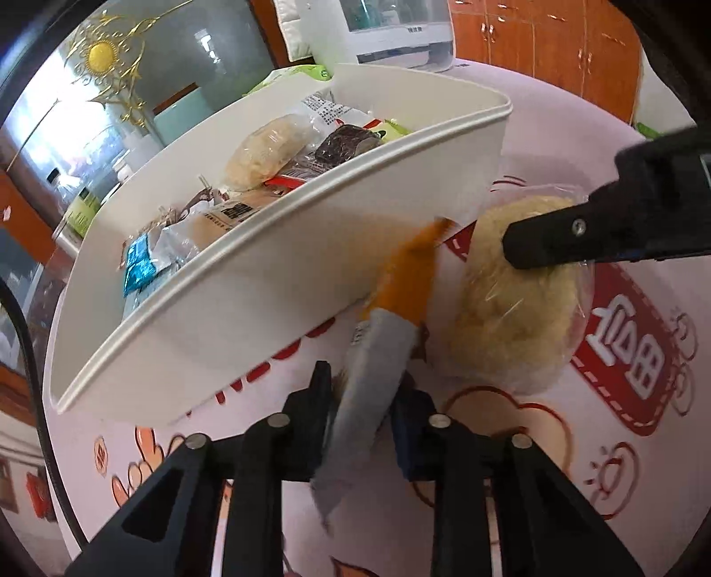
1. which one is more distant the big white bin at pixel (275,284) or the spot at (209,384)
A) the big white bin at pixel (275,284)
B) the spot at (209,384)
B)
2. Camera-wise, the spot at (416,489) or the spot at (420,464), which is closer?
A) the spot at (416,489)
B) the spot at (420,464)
B)
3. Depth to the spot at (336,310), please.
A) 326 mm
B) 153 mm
B)
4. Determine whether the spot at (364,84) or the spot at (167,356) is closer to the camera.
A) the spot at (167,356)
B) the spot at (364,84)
A)
